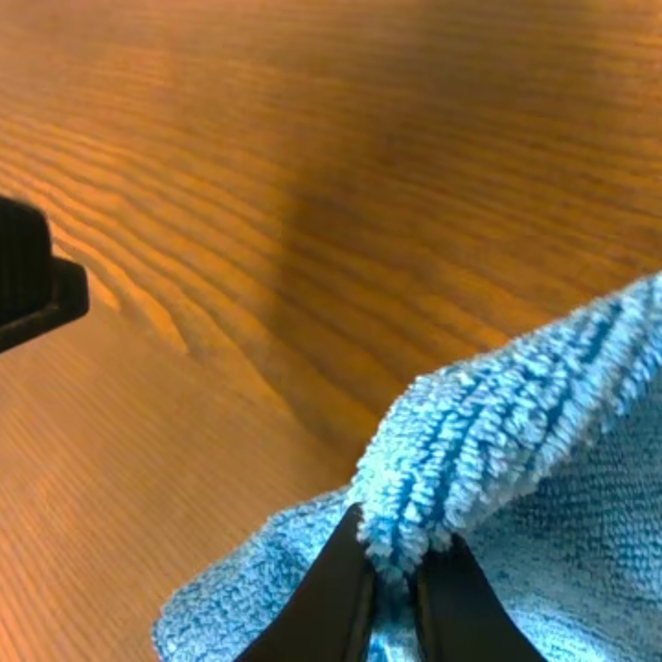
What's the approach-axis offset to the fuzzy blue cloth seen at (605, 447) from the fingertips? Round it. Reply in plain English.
The fuzzy blue cloth seen at (605, 447) lies ahead of the gripper tips, along the gripper axis, by 0.03 meters.

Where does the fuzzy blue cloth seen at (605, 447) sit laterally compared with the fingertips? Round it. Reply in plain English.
In the left-right direction, the fuzzy blue cloth seen at (605, 447) is displaced from the claw by 0.04 meters right.

